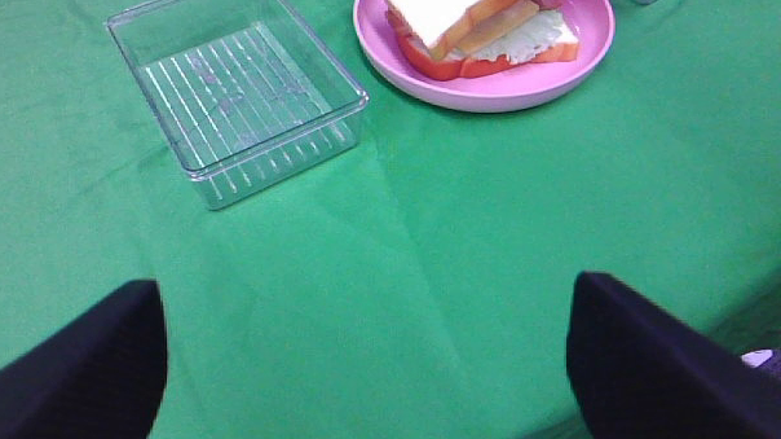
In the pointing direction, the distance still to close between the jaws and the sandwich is 36 centimetres.
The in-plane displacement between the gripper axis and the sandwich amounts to 8 centimetres to the right and 0 centimetres up.
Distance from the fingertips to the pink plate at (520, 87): 41 centimetres.
